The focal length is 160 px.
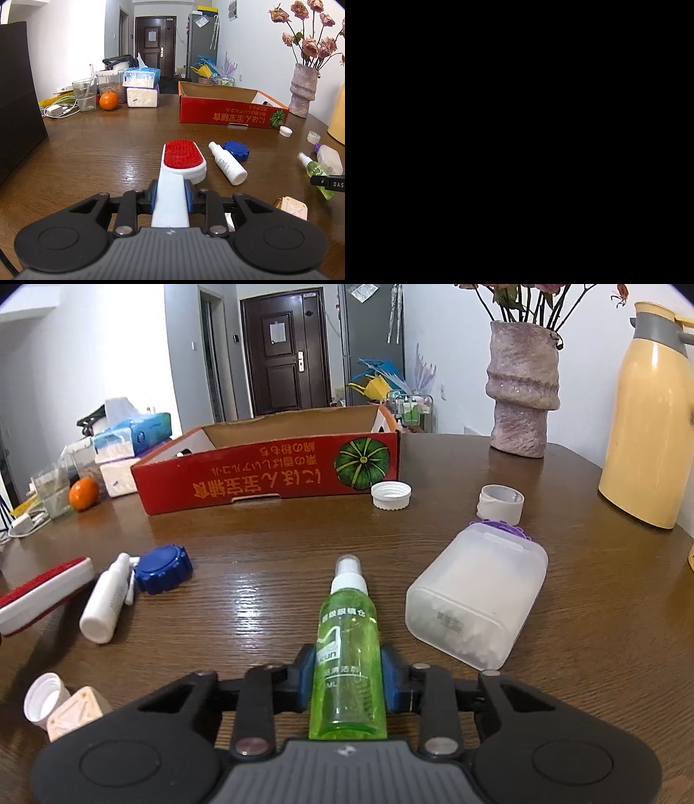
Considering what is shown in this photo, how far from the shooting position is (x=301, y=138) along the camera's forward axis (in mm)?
376

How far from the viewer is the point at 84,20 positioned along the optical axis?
1.824 metres

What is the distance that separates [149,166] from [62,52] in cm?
314.3

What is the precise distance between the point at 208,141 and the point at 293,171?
0.196 meters

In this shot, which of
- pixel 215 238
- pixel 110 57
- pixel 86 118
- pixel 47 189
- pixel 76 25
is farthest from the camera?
pixel 110 57

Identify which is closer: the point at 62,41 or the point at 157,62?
the point at 62,41

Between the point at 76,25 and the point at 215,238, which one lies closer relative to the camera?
the point at 215,238

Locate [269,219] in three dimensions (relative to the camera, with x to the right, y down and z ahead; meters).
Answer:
(0.046, 0.036, 0.060)

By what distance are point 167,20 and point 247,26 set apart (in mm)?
3239

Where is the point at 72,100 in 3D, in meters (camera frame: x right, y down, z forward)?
(-0.400, -0.173, 0.544)

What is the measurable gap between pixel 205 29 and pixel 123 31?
2.080 metres

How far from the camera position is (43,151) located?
11.17 inches

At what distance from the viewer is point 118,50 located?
2982 millimetres

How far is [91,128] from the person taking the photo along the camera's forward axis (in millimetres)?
381

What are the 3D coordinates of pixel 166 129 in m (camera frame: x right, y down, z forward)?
(-0.012, -0.034, 0.381)

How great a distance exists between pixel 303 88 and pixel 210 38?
8.771ft

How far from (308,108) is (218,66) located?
2401 millimetres

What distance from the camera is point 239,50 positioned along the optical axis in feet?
5.634

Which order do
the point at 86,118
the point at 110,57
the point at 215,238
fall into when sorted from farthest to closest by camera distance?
1. the point at 110,57
2. the point at 86,118
3. the point at 215,238

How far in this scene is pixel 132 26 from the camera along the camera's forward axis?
351.1 cm

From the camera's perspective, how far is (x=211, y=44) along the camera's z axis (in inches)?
101.33

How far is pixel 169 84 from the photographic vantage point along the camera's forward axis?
176.0 cm

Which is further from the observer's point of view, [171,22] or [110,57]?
[171,22]
